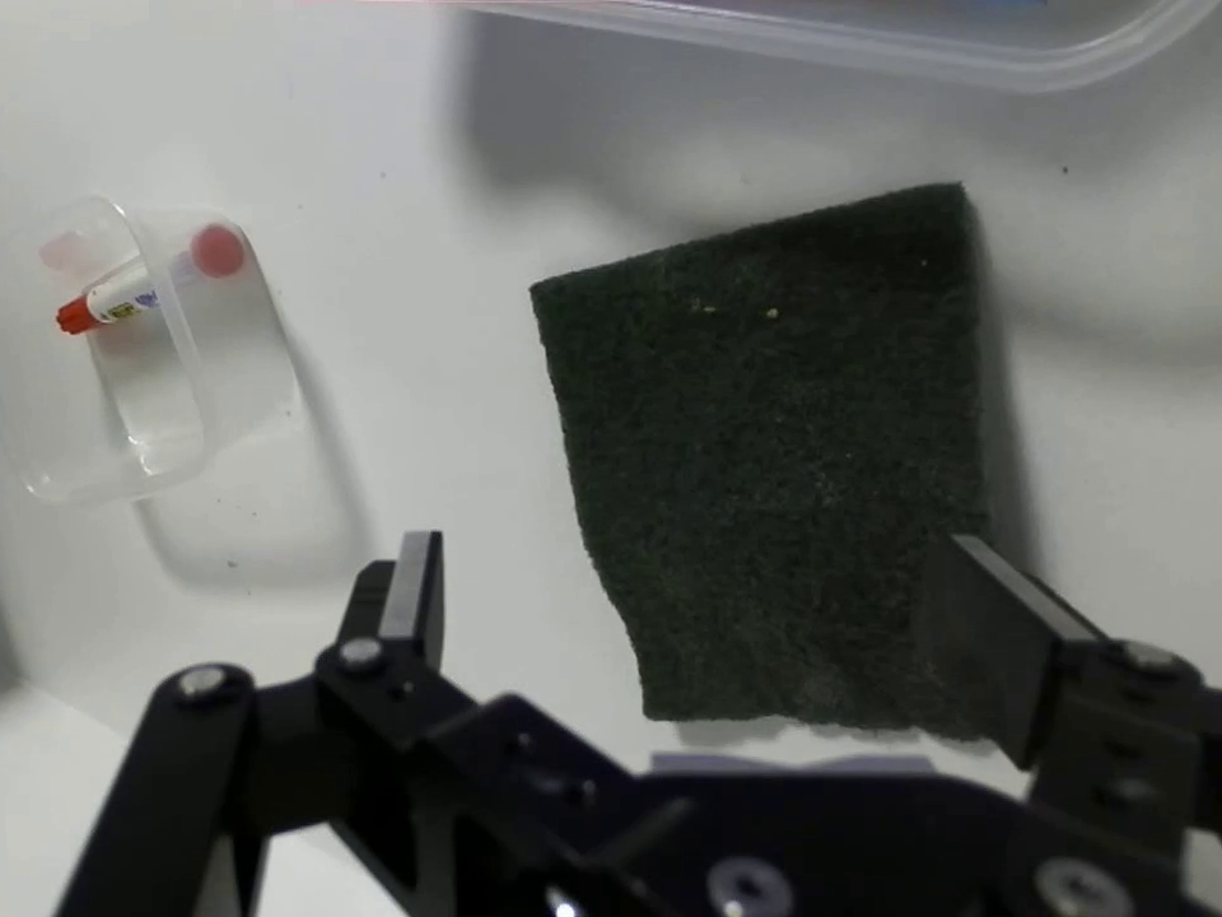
the black fabric at (774, 434) broader than 8 cm
Yes
how far away is the black fabric at (774, 434) from the camera in this shot
Give it in centimeters.
24.5
At what distance from the camera does the bench at (368, 180) appear? Give it in centimeters.
31.6
